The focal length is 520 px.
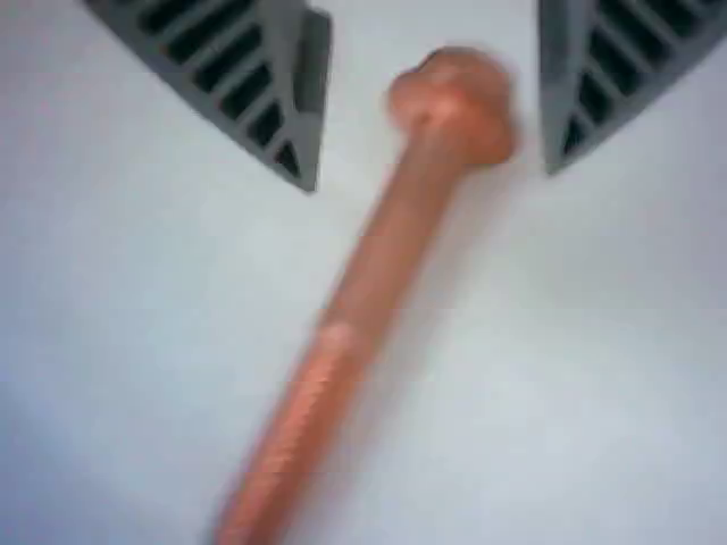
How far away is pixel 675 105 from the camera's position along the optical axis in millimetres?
145

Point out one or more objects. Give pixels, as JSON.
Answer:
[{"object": "bolt", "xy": [374, 296]}]
